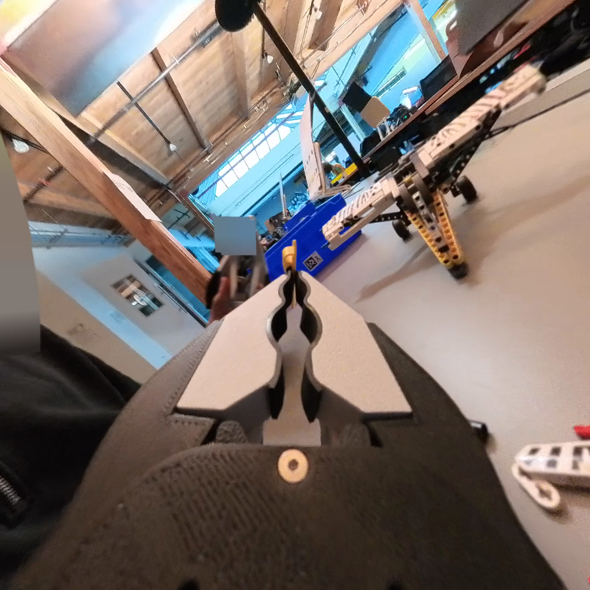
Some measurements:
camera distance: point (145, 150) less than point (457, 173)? no
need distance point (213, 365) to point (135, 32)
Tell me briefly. Around 2.821m, point to point.
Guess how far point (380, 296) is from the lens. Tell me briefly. 0.292m.
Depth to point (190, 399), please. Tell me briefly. 0.066m, roughly.
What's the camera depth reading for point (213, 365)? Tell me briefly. 0.076m.
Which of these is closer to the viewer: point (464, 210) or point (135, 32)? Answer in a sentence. Point (464, 210) sits closer.
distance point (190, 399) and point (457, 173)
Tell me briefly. roughly 0.344m
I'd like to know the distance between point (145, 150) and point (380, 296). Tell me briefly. 5.760m
